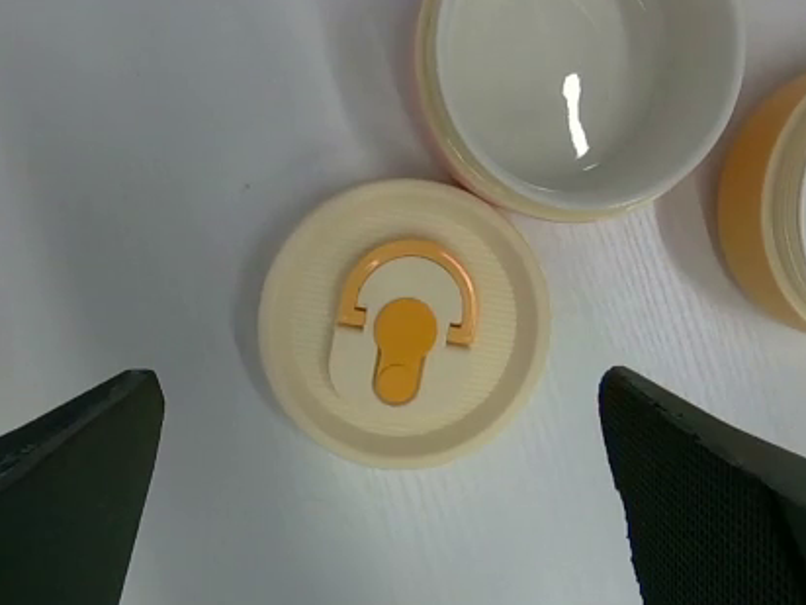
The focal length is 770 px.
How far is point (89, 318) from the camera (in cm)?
30.1
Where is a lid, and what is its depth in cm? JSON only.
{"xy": [403, 316], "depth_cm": 29.6}
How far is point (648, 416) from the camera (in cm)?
12.1
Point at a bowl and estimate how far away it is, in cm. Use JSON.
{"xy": [582, 44], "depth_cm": 29.6}
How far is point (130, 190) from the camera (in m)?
0.297
